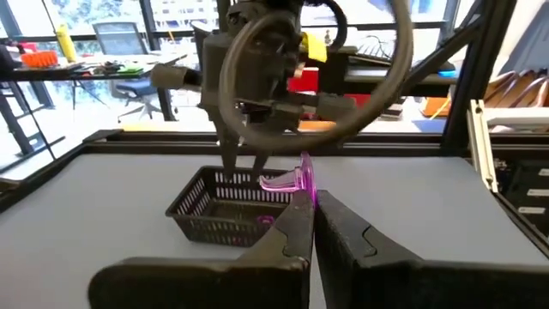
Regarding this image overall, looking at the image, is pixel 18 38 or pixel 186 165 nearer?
pixel 186 165

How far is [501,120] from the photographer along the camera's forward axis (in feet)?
2.80

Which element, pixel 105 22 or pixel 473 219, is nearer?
pixel 473 219

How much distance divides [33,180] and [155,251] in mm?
296

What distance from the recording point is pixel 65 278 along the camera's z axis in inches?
11.83

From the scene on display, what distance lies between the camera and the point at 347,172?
0.46m

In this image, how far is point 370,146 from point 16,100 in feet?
9.90

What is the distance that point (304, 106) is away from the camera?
0.793 feet

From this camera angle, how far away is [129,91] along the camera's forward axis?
9.046ft

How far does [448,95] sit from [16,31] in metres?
3.94

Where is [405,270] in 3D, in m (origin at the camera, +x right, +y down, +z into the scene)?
(0.018, 0.016, 0.038)

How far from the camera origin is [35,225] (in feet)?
1.24

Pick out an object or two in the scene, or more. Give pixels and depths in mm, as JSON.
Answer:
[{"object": "black bin", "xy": [215, 206], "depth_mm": 398}]

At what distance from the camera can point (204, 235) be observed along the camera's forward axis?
1.069 ft

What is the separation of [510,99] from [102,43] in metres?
3.25

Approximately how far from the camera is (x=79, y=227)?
0.37m

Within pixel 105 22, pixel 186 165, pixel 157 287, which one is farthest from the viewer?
pixel 105 22

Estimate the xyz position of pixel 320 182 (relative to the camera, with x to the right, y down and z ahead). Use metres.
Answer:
(0.069, 0.040, 0.443)
